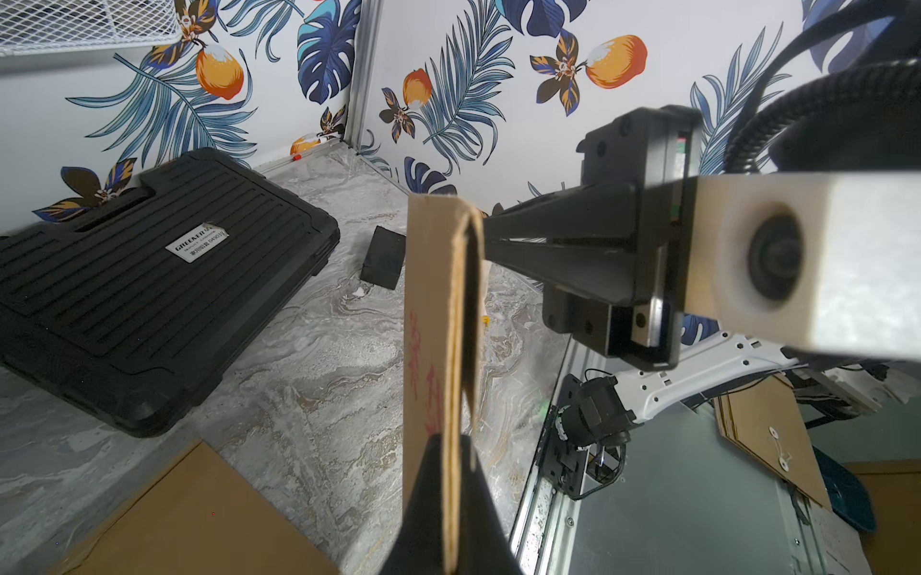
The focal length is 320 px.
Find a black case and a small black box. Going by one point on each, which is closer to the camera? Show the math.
Black case: at (126, 330), depth: about 35.6 cm
Small black box: at (385, 256), depth: about 61.8 cm
Comparison: 35.6 < 61.8
Closer: black case
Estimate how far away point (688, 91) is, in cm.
50.3
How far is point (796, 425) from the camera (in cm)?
78.5
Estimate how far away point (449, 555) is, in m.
0.060
